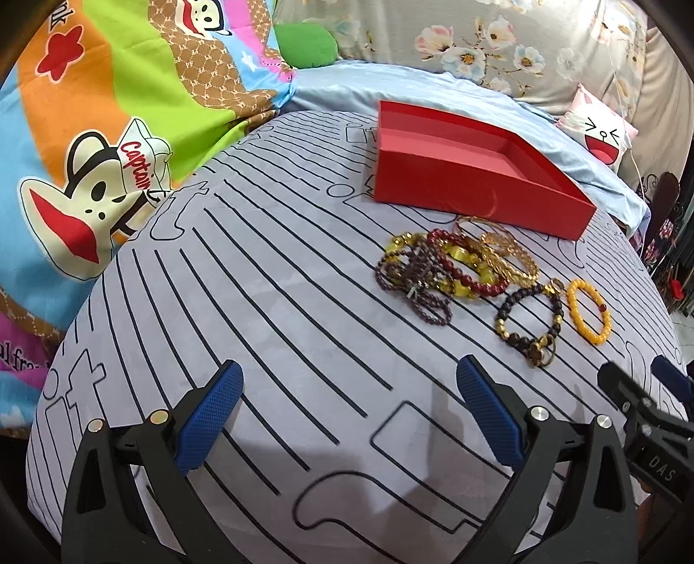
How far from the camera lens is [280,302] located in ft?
0.498

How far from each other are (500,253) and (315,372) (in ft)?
0.560

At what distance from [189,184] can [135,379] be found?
211 millimetres

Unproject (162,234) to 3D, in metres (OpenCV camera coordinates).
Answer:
(-0.156, -0.040, 0.183)

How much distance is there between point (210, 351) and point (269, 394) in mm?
41

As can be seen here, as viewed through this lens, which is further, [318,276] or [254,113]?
[254,113]

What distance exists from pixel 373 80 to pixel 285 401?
0.800m

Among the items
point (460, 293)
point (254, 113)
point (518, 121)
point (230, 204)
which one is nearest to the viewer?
point (460, 293)

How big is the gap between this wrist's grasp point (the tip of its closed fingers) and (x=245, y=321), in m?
0.059

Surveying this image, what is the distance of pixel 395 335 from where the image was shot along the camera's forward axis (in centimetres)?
14.2

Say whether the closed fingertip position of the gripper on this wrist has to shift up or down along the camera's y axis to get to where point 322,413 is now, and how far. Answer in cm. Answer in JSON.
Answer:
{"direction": "down", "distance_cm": 2.6}

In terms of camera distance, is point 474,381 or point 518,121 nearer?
point 474,381

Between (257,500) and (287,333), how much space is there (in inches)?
3.46

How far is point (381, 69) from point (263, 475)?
4.163 feet

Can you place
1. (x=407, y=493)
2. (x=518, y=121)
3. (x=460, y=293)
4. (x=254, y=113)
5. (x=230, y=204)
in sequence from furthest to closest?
1. (x=518, y=121)
2. (x=254, y=113)
3. (x=230, y=204)
4. (x=460, y=293)
5. (x=407, y=493)

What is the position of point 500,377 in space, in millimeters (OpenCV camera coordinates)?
(86, 54, 125)

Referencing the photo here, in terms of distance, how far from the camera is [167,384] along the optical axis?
0.361 feet

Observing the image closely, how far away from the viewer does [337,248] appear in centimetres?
18.4

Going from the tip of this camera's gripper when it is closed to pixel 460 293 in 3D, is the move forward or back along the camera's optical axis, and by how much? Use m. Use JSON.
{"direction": "forward", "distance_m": 0.028}

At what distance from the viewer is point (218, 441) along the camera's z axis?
9.7cm

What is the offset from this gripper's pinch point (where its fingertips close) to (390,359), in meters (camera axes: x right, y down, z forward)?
(0.023, 0.005, 0.003)

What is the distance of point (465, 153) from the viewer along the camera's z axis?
0.333 metres

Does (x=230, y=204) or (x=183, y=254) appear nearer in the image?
(x=183, y=254)

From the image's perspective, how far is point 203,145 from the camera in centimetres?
31.3

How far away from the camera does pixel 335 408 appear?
0.115 m

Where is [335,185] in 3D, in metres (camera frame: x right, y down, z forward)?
(-0.011, -0.090, 0.240)

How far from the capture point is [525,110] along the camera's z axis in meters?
0.827
